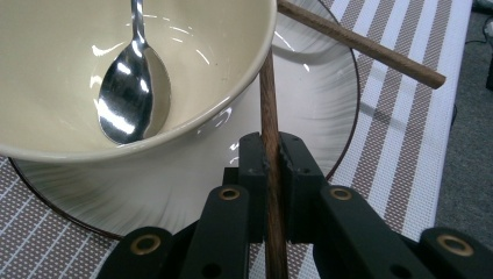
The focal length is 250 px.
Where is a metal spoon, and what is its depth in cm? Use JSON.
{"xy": [133, 99], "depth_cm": 11.4}
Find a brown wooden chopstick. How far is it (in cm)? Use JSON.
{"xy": [268, 99], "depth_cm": 11.7}
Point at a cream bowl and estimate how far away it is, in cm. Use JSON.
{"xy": [52, 70], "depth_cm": 12.4}
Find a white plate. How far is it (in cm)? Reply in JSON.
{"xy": [316, 109], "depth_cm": 14.8}
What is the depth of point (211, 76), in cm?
14.4
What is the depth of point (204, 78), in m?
0.146
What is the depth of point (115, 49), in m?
0.146
